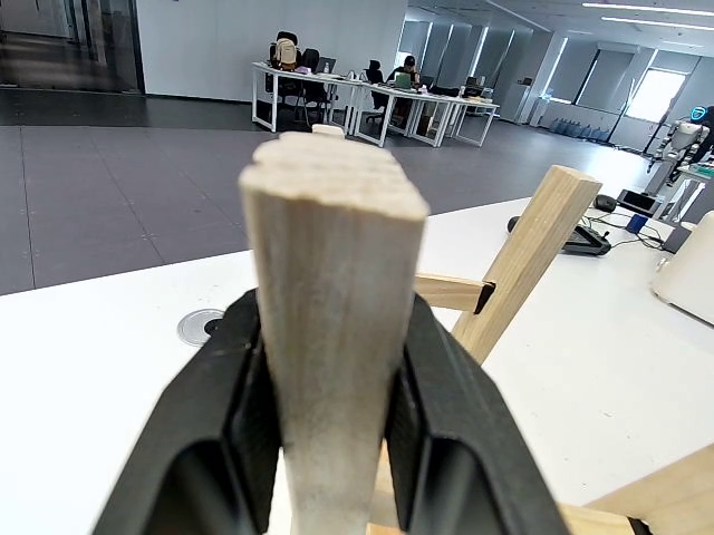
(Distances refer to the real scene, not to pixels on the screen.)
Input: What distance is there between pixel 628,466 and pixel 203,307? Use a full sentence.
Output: The direct distance between pixel 628,466 and pixel 203,307 works out to 430 millimetres.
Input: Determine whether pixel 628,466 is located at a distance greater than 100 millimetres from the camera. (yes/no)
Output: yes
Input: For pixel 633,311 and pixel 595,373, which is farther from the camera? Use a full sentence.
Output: Of pixel 633,311 and pixel 595,373, the camera is farther from pixel 633,311.
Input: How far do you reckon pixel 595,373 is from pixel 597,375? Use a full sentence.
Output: Measured in 3D, the distance from pixel 595,373 to pixel 597,375 is 4 millimetres.
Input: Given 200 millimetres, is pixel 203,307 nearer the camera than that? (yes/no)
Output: no
